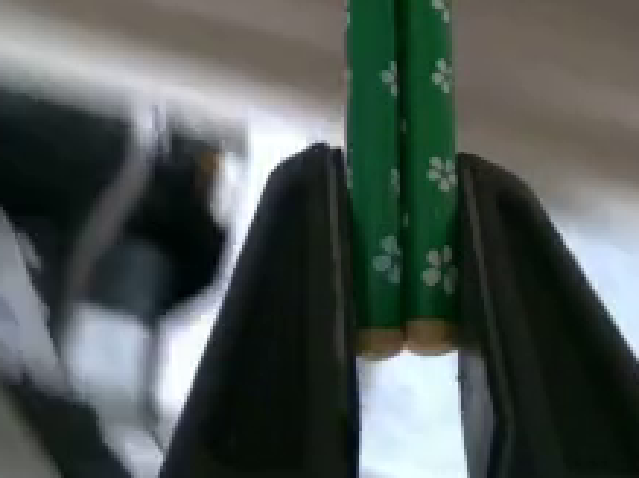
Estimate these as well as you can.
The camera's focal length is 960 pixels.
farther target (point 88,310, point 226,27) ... point 88,310
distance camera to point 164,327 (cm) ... 94.4
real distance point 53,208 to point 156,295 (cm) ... 13.1
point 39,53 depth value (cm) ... 31.5
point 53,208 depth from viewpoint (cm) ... 87.9
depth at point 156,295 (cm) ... 93.3
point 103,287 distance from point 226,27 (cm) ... 62.0
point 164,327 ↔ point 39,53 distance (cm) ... 64.9
